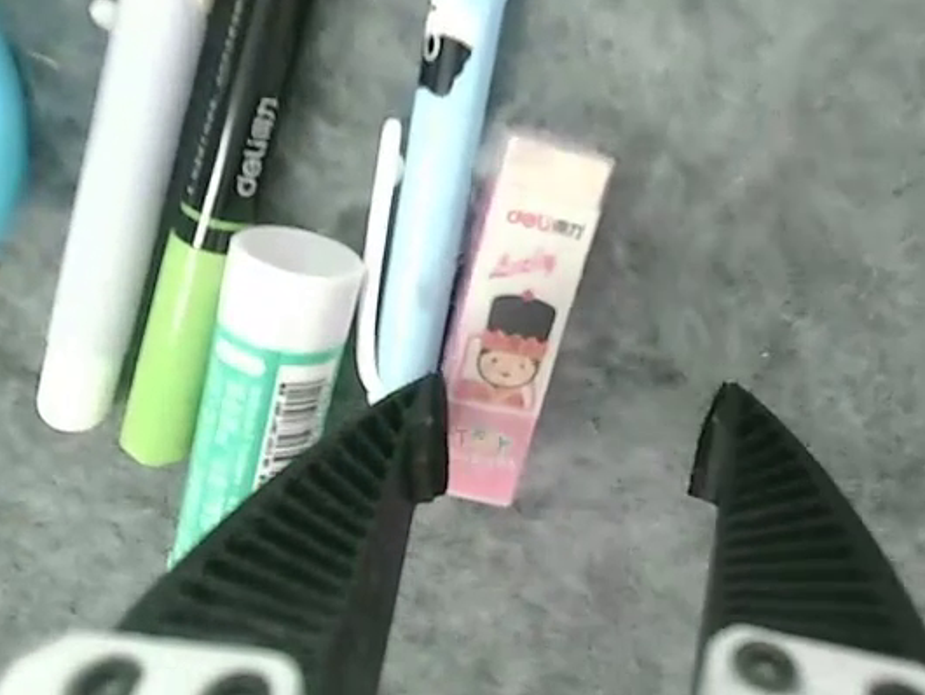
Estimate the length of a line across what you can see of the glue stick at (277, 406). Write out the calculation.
Actual span ~ 1.8 cm
Endpoints: (203, 390), (326, 417)
Span in the image = sqrt((326 - 203)**2 + (417 - 390)**2) = 126 px
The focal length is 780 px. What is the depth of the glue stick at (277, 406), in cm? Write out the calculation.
Depth = focal length * actual span / span in the image = 780 * 1.8 / 126 = 11.1 cm
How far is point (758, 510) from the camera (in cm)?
9.9
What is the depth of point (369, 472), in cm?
10.5
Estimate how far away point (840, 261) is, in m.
0.128
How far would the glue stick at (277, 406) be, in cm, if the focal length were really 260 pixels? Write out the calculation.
Depth = focal length * actual span / span in the image = 260 * 1.8 / 126 = 3.7 cm
